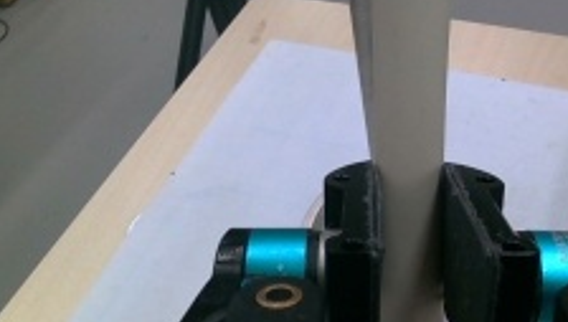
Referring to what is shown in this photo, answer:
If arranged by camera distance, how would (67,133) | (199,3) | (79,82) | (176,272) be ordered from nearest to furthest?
(176,272) → (199,3) → (67,133) → (79,82)

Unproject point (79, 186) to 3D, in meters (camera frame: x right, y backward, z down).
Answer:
(-0.500, -1.442, 0.065)

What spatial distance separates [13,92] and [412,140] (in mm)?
1850

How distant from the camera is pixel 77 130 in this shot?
158.2 cm

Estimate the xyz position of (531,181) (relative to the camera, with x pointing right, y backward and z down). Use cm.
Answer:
(20.3, -43.0, 1.6)

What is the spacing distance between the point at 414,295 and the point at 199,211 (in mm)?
387

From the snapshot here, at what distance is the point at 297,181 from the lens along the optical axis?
47.9 centimetres

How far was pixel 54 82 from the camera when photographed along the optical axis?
174.4 centimetres

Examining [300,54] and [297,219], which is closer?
[297,219]

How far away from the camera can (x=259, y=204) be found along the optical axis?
0.472 metres

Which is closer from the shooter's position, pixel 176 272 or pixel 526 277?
pixel 526 277

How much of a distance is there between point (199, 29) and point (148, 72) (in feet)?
0.996

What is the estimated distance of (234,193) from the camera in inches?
19.07

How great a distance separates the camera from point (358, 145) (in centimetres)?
49.2

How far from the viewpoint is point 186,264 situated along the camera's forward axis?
44.7cm

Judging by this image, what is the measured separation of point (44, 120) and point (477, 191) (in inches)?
66.80

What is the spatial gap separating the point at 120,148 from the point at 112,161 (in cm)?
4.3

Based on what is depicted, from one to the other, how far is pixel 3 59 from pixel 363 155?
1.711 metres

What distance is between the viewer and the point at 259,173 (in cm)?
49.3

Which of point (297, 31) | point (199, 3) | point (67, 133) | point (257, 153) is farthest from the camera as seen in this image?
point (67, 133)

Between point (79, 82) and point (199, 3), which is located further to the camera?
point (79, 82)

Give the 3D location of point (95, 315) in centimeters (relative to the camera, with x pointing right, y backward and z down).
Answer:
(-14.1, -43.3, 11.8)

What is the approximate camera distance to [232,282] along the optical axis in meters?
0.081
